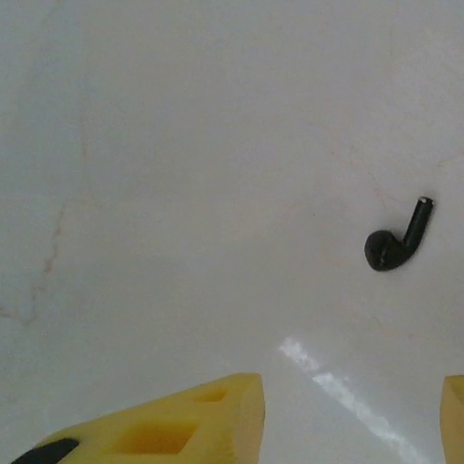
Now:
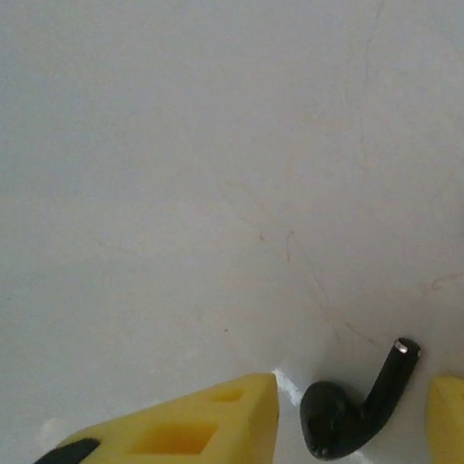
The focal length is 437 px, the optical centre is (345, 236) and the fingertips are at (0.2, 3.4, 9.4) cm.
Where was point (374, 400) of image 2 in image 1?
[409, 236]
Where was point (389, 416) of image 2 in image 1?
[418, 244]
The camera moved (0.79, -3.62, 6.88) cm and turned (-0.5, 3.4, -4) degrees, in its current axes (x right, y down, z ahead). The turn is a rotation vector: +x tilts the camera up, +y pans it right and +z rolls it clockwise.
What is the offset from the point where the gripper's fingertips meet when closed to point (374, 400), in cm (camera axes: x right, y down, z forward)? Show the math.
Match in image 1: (409, 236)
Lens distortion: small
Without the rotation = (409, 236) rotated by (0.5, -3.4, 4) degrees = (383, 236)
Shift in y = 236 - 400 = -164 px
Pixels from centre = 236 - 236 = 0 px
Depth = (focal length · move down - pixels from centre · move ahead) / shift = (437 · (-3.62) - 0 · 6.88) / (-164) = (-1581.94 - 0) / (-164) = -1581.94 / (-164) = 9.6 cm
Right of the camera = (x - centre x) · depth / focal length = (374 - 345) · 9.6 / 437 = 0.6 cm
Down from the camera = (y - centre y) · depth / focal length = (400 - 236) · 9.6 / 437 = 3.6 cm
From the fingertips = (right, down, depth) - fingertips = (0.6, 3.6, 9.6) - (0.2, 3.4, 9.4) = (0.4, 0.2, 0.2) cm
Between the fingers? yes
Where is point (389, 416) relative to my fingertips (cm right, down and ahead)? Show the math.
Match in image 1: (418, 244)
Lens distortion: small
Without the rotation = (418, 244) rotated by (0.5, -3.4, 4) degrees = (391, 244)
Shift in y = 244 - 416 = -172 px
Pixels from centre = 244 - 236 = 8 px
Depth = (focal length · move down - pixels from centre · move ahead) / shift = (437 · (-3.62) - 8 · 6.88) / (-172) = (-1581.94 - 55.04) / (-172) = -1636.98 / (-172) = 9.5 cm
Right of the camera = (x - centre x) · depth / focal length = (389 - 345) · 9.5 / 437 = 1.0 cm
Down from the camera = (y - centre y) · depth / focal length = (416 - 236) · 9.5 / 437 = 3.9 cm
From the fingertips = (right, down, depth) - fingertips = (1.0, 3.9, 9.5) - (0.2, 3.4, 9.4) = (0.8, 0.5, 0.1) cm
Between the fingers? yes
